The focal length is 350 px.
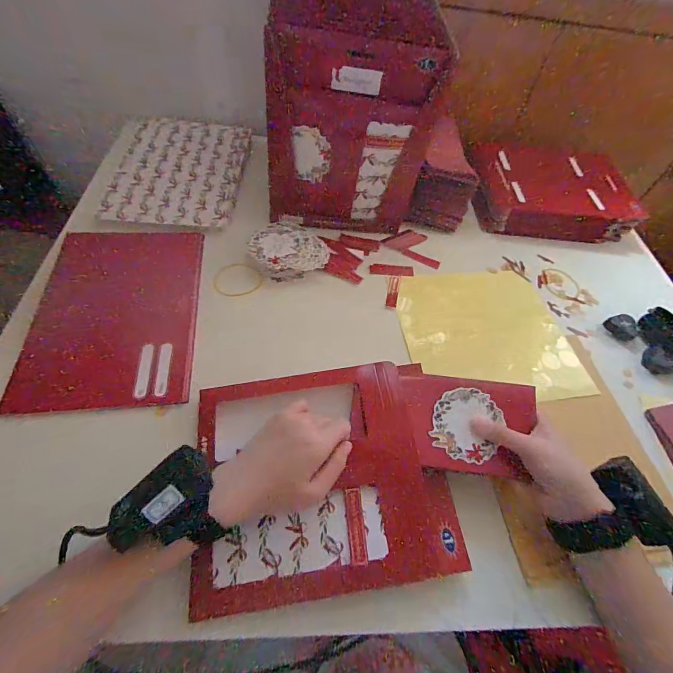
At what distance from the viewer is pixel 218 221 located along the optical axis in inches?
20.26

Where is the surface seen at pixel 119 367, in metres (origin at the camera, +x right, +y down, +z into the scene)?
(-0.223, 0.031, 0.363)

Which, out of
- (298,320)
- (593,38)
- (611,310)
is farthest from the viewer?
(593,38)

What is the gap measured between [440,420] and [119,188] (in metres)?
0.55

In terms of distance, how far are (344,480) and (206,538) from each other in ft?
0.41

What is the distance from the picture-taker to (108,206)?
502 millimetres

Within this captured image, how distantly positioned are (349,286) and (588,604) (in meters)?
0.41

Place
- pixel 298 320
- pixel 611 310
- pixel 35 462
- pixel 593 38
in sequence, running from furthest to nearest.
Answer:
pixel 593 38
pixel 611 310
pixel 298 320
pixel 35 462

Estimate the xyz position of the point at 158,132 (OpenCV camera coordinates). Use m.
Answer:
(-0.309, -0.354, 0.614)

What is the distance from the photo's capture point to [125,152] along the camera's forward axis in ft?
1.90

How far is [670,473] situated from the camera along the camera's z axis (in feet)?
1.30

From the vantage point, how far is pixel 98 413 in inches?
13.12

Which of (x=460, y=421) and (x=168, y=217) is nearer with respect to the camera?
(x=460, y=421)

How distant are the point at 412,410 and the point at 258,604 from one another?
21.2cm

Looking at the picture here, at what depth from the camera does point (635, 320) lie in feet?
1.65

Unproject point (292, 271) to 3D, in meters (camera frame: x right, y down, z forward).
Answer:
(-0.059, -0.086, 0.470)

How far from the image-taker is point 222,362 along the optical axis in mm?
431

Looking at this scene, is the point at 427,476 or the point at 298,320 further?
the point at 298,320

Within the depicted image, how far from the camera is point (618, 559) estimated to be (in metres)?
0.31

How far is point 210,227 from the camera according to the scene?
51.1 centimetres

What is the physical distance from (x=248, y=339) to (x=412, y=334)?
0.701 feet

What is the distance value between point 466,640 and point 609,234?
646 millimetres

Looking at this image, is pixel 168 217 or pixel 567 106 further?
pixel 567 106
